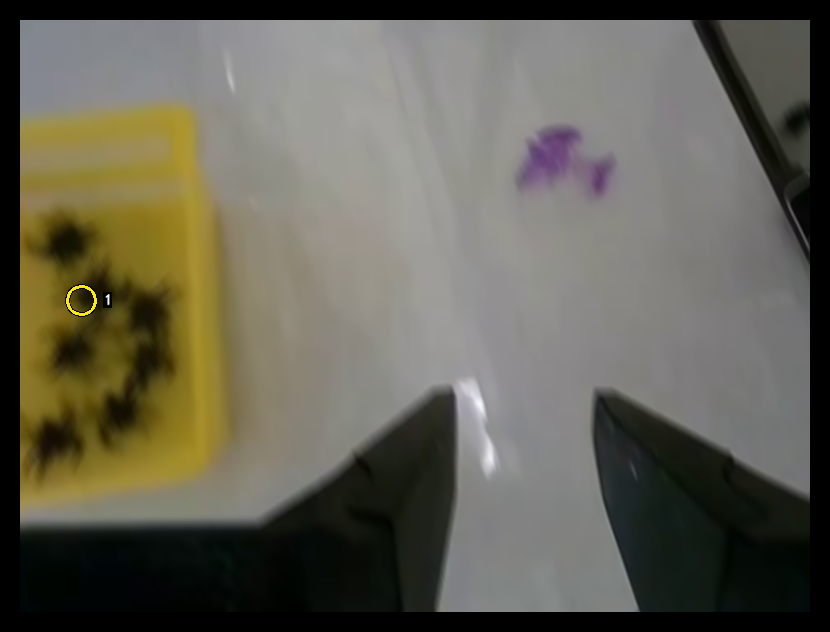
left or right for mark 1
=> The answer is left.
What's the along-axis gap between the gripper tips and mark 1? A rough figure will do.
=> Estimated 0.14 m.
